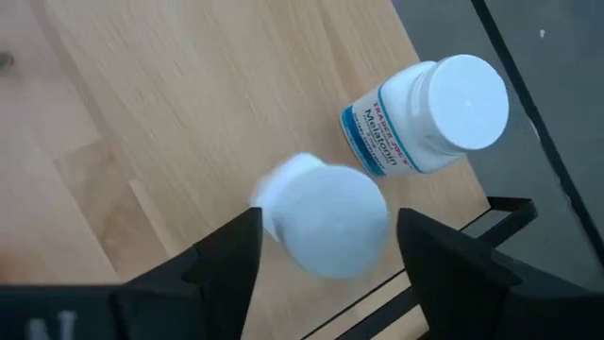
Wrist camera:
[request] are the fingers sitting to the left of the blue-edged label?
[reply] Yes
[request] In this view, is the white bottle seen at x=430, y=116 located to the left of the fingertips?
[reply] No
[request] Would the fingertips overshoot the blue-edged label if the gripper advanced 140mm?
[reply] Yes
